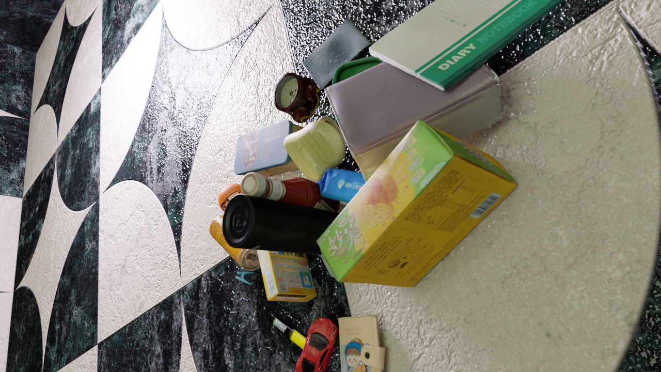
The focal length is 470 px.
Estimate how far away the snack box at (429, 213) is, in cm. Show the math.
Edge pixels: (459, 140), (340, 281)
Physical span ≈ 23.2 cm
Apparent span = √((459 − 340)² + (281 − 140)²) = 185 px
Depth = focal length × physical span / apparent span = 470 × 23.2 / 185 = 58.9 cm
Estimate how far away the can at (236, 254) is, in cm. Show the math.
Edge pixels: (211, 221), (258, 269)
Physical span ≈ 13.3 cm
Apparent span = √((258 − 211)² + (269 − 221)²) = 67 px
Depth = focal length × physical span / apparent span = 470 × 13.3 / 67 = 93.3 cm
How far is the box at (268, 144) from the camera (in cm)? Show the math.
Edge pixels: (234, 169), (298, 169)
Physical span ≈ 12.4 cm
Apparent span = 298 − 234 = 64 px
Depth = focal length × physical span / apparent span = 470 × 12.4 / 64 = 91.1 cm
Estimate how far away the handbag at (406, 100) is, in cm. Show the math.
Edge pixels: (343, 136), (494, 72)
Physical span ≈ 22.0 cm
Apparent span = √((494 − 343)² + (136 − 72)²) = 164 px
Depth = focal length × physical span / apparent span = 470 × 22.0 / 164 = 63.0 cm
